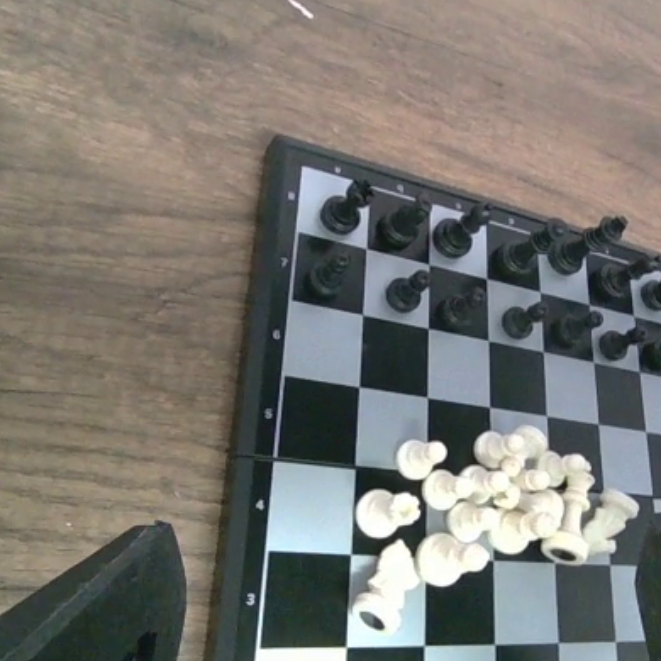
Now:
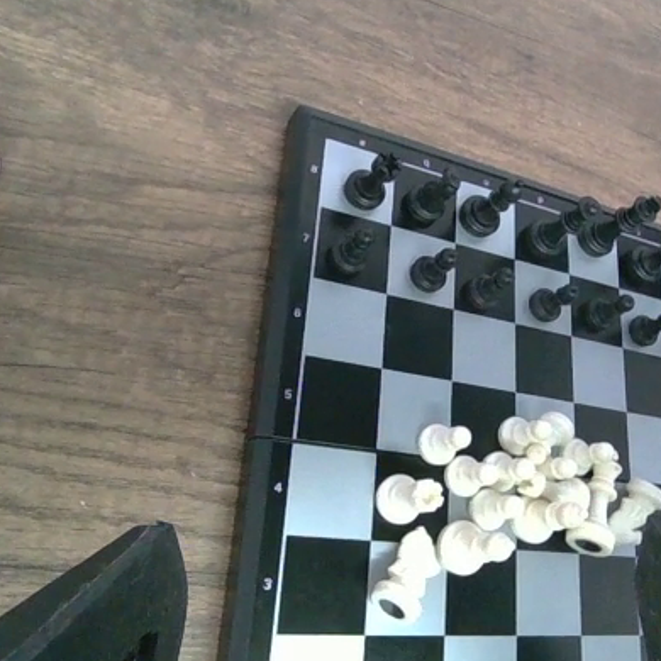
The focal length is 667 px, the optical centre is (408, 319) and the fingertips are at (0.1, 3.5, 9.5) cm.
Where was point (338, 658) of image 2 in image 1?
out of view
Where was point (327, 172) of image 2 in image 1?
[304, 198]
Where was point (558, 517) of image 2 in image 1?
[532, 527]
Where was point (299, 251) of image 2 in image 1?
[277, 275]
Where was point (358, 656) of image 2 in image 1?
out of view
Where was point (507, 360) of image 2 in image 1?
[481, 376]
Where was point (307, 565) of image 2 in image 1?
[289, 580]
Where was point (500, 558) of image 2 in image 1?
[476, 568]
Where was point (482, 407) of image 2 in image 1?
[457, 422]
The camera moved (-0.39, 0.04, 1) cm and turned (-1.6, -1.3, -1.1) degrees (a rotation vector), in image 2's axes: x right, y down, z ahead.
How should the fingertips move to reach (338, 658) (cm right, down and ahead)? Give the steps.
Same point in image 1: out of view, so can't triangulate
Depth by eye ≈ 22.4 cm
Right of the camera = (x - centre x) * depth / focal length = (338 - 408) * 22.4 / 667 = -2.4 cm
Down from the camera = (y - centre y) * depth / focal length = (658 - 319) * 22.4 / 667 = 11.4 cm
Offset = (right, down, depth) - fingertips = (-2.4, 11.4, 22.4) - (0.1, 3.5, 9.5) = (-2.5, 7.9, 12.9) cm
Between the fingers? no
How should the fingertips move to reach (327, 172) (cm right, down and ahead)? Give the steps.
Same point in image 1: (304, 198)
Lens distortion: small
Corrected for the turn = (304, 198) rotated by (1.6, 1.3, 1.1) degrees = (321, 177)
Disparity in x = 321 - 327 = -6 px, too small to triangulate
Depth by eye ≈ 27.8 cm
Right of the camera = (x - centre x) * depth / focal length = (327 - 408) * 27.8 / 667 = -3.4 cm
Down from the camera = (y - centre y) * depth / focal length = (172 - 319) * 27.8 / 667 = -6.1 cm
Offset = (right, down, depth) - fingertips = (-3.4, -6.1, 27.8) - (0.1, 3.5, 9.5) = (-3.5, -9.6, 18.3) cm
Between the fingers? no
